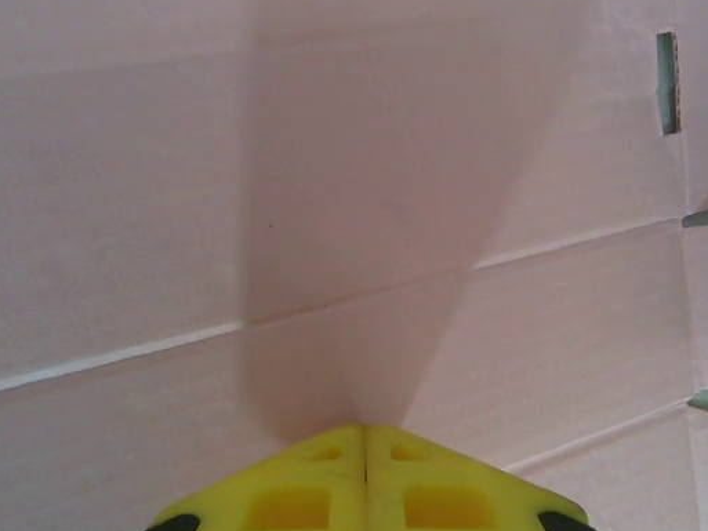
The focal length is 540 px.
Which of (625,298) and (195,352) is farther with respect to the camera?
(625,298)

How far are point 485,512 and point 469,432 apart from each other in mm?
36

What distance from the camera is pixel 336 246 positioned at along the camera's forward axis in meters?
0.092

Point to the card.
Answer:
(410,126)

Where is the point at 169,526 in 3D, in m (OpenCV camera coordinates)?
(-0.021, 0.029, 0.062)

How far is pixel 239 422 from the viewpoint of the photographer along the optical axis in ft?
0.295

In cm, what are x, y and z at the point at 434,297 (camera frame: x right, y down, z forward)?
(1.4, 0.6, 9.8)

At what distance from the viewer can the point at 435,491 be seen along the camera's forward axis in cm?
7.1

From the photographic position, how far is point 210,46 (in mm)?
83

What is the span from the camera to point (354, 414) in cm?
9.6

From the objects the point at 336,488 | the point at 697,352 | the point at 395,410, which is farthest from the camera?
the point at 697,352

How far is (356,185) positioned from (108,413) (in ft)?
0.175

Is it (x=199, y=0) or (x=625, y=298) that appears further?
(x=625, y=298)

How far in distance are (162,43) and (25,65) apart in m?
0.019

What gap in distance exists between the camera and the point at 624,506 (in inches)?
4.55

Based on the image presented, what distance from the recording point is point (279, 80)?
0.086 metres

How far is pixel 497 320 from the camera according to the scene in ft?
0.335
